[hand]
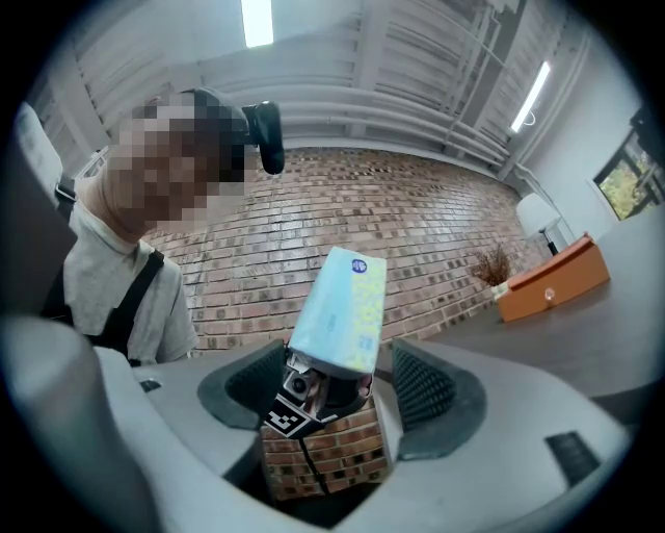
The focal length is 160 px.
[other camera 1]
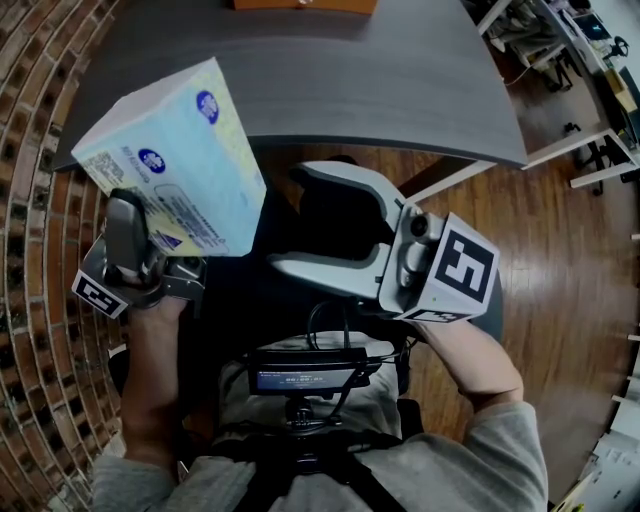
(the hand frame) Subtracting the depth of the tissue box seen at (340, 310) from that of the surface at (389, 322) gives 46.3 cm.
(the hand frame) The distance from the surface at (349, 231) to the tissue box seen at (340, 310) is 69.1 cm.
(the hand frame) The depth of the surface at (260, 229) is 75.0 cm.
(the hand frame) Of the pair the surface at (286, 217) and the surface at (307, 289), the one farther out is the surface at (286, 217).
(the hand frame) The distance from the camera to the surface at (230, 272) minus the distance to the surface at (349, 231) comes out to -16.1 cm.
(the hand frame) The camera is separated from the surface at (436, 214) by 94.5 cm.
